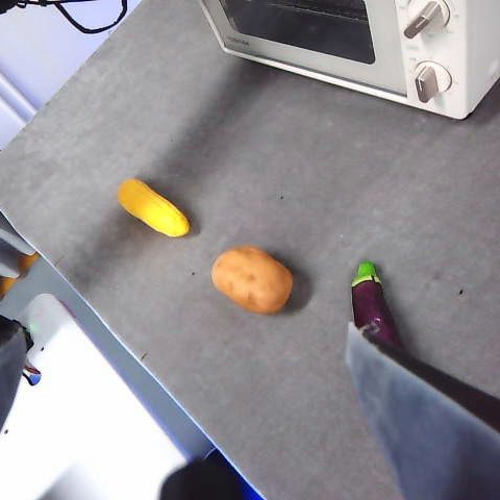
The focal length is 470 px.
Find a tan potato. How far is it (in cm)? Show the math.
Location: (248, 275)
Edges: (220, 255), (286, 302)
Size in pixels = √((286 - 220)² + (302 - 255)²) = 81 px
Physical size ≈ 8.4 cm
Depth = focal length · physical size / size in pixels = 470 · 8.4 / 81 = 48.7 cm
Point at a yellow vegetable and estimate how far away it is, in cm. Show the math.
Location: (136, 197)
Edges: (143, 222), (162, 197)
Size in pixels = √((162 - 143)² + (222 - 197)²) = 31 px
Physical size ≈ 4.1 cm
Depth = focal length · physical size / size in pixels = 470 · 4.1 / 31 = 62.2 cm
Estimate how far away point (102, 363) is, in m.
0.563
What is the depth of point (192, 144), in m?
0.670
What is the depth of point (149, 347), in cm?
54.3
